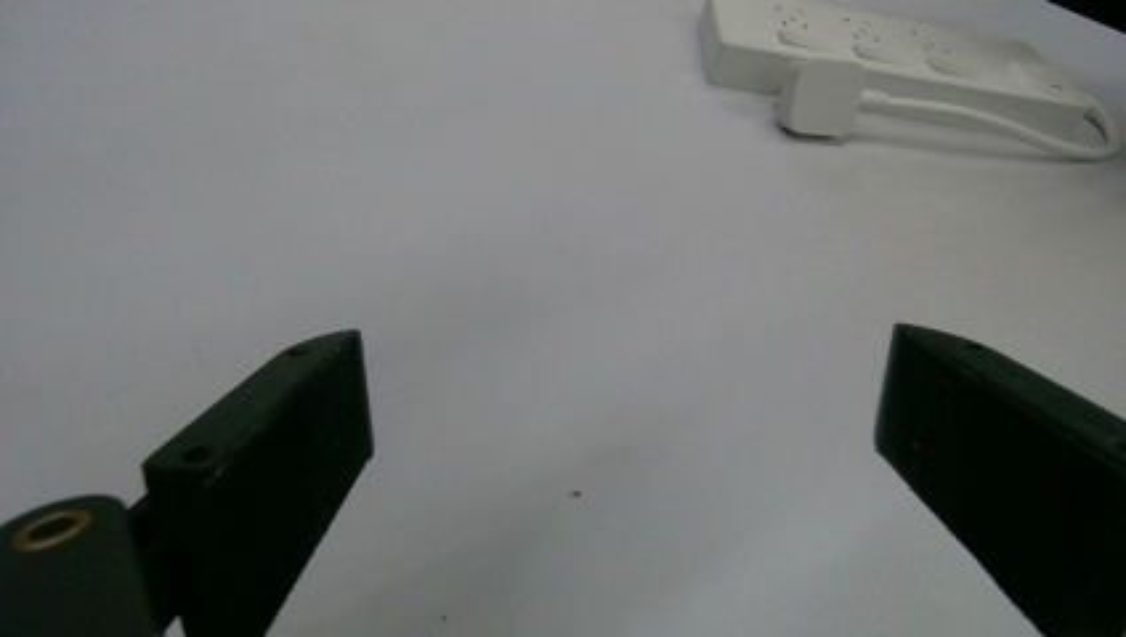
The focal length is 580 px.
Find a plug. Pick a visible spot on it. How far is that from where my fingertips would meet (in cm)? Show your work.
Where the fingertips would meet: at (612, 357), depth ≈ 11.4 cm
Plug: at (821, 86), depth ≈ 28.9 cm
Forward = object depth − fingertip depth = 28.9 − 11.4 = 17.5 cm
Right of the fingertips ≈ 12.1 cm
Down from the fingertips ≈ -12.5 cm
Total distance = √(forward² + right² + down²) = √(17.5² + 12.1² + (-12.5)²) = 24.7 cm
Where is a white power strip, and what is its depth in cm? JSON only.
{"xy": [960, 72], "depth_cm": 32.7}
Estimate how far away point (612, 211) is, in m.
0.242
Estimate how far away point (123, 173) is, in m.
0.219
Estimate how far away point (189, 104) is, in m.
0.254
